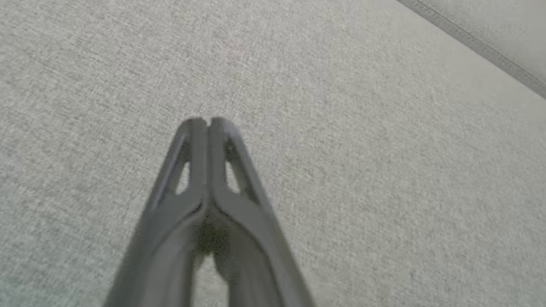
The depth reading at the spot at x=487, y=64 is 43.3 cm.
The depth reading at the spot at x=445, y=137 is 29.5 cm.
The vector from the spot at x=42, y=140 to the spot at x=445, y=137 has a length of 22.9 cm.
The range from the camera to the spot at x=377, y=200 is 22.8 cm.
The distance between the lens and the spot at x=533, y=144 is 36.5 cm.
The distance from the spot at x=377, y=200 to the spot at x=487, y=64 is 26.7 cm.
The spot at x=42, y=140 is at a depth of 15.1 cm.
